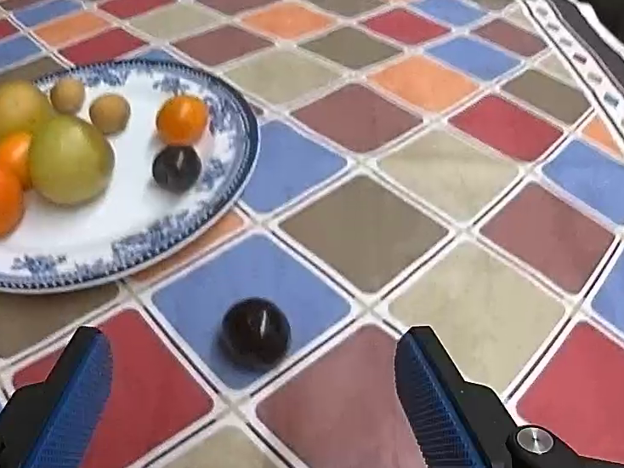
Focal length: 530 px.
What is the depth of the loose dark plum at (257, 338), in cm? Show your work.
True size ~ 3.0 cm
Opposite edges: (228, 309), (280, 361)
Size in the image = sqrt((280 - 228)**2 + (361 - 309)**2) = 74 px
Depth = focal length * true size / size in the image = 530 * 3.0 / 74 = 21.5 cm
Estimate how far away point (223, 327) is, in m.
0.226
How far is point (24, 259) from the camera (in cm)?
24.6
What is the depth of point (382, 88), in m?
0.373
